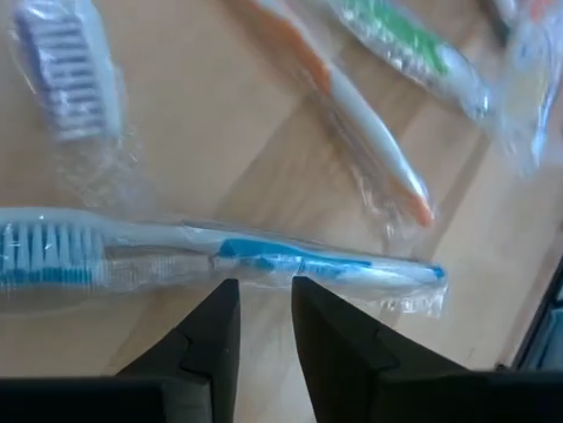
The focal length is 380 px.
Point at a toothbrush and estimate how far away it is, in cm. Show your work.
Position in the image: (60, 31)
Opposite edges: (29, 80), (110, 57)
Size in pixels = √((110 - 29)² + (80 - 57)²) = 84 px
Real size ≈ 2.0 cm
Distance from the camera = focal length × real size / size in pixels = 380 × 2.0 / 84 = 9.0 cm
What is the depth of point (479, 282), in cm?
20.8
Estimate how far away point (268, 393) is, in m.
0.138
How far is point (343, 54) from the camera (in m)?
0.134
